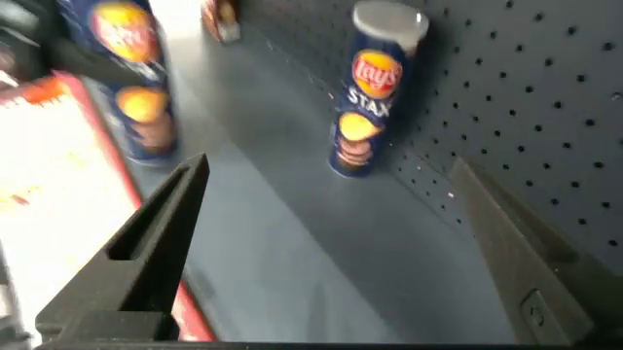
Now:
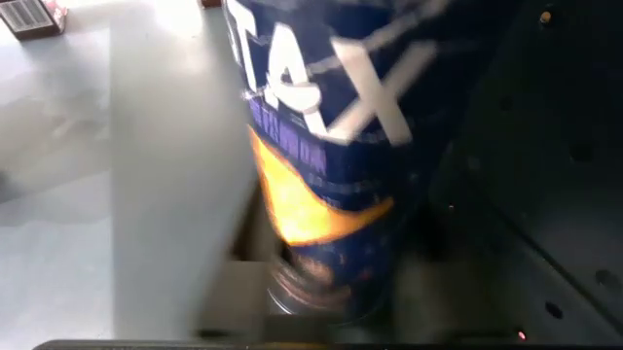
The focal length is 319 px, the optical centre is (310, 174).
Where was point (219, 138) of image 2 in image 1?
[273, 116]
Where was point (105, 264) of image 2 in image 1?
[253, 171]
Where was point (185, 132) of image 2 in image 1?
[254, 115]
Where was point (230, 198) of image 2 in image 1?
[292, 141]
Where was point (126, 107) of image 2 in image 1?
[213, 104]
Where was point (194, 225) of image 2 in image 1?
[281, 153]
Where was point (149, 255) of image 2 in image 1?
[269, 165]
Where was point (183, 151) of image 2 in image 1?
[259, 124]
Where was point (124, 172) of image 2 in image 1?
[236, 136]
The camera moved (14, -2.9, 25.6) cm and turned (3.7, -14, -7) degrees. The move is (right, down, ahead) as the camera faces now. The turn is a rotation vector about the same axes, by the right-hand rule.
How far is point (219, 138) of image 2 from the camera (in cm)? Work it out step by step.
Match in image 1: (273, 116)
Lens distortion: small
Corrected for the turn = (273, 116) rotated by (-3.7, 14, 7) degrees = (357, 138)
Shift in x = 357 - 219 = 138 px
Pixels from centre = 357 - 310 = 47 px
Depth = (focal length * move right - pixels from centre * move ahead) / shift = (319 * 14 - 47 * 25.6) / 138 = (4466 - 1203.2) / 138 = 3262.8 / 138 = 23.6 cm
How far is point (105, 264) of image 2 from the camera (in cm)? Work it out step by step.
Match in image 1: (253, 171)
Lens distortion: small
Corrected for the turn = (253, 171) rotated by (-3.7, 14, 7) degrees = (331, 189)
Shift in x = 331 - 105 = 226 px
Pixels from centre = 331 - 310 = 21 px
Depth = (focal length * move right - pixels from centre * move ahead) / shift = (319 * 14 - 21 * 25.6) / 226 = (4466 - 537.6) / 226 = 3928.4 / 226 = 17.4 cm
